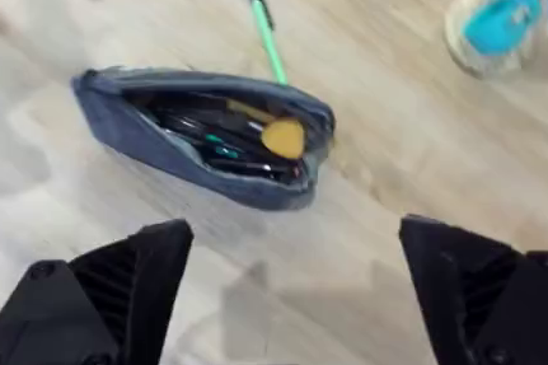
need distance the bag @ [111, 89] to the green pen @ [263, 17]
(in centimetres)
about 19.0 centimetres
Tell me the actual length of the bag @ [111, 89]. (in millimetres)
about 229 millimetres
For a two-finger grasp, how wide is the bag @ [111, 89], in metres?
about 0.096 metres
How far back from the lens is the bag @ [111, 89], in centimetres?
about 37.3 centimetres
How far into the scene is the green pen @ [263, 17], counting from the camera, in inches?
about 19.1 inches
